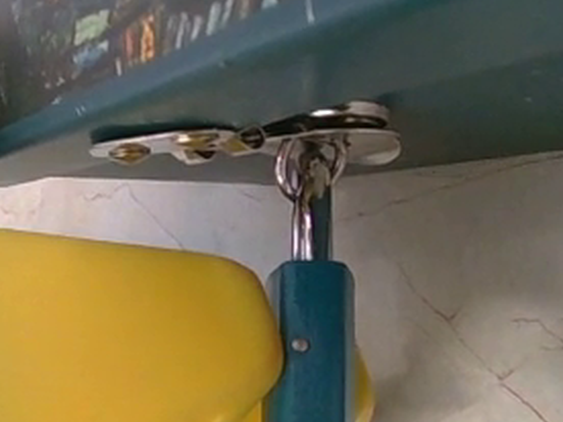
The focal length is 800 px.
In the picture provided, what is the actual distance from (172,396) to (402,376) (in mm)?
79

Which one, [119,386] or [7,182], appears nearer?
[119,386]

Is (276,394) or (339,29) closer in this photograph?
(339,29)

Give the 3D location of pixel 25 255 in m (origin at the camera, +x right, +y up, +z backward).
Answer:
(-0.025, -0.004, -0.078)

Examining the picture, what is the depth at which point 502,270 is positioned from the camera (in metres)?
0.129

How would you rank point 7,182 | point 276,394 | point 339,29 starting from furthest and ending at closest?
point 7,182 → point 276,394 → point 339,29

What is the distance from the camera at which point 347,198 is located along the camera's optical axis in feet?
0.532

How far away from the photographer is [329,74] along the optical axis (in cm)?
6.9

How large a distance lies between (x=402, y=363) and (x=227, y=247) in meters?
0.068

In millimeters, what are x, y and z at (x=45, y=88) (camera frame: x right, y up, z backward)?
(-27, 14, -94)

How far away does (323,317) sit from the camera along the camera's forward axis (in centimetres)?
9.0

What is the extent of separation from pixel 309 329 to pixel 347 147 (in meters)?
0.022

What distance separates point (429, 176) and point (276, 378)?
0.067m

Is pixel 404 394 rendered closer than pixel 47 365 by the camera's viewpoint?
No

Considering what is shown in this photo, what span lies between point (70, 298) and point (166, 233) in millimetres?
152

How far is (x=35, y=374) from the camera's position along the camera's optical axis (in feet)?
0.236

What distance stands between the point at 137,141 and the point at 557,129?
0.170 feet

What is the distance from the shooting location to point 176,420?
0.246ft

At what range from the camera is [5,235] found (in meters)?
0.080

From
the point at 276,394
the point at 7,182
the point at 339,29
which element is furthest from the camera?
the point at 7,182

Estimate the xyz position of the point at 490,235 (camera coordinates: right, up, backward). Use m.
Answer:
(0.034, -0.004, -0.131)

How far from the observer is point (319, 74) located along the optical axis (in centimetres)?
6.9

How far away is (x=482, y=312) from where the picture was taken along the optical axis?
0.132m
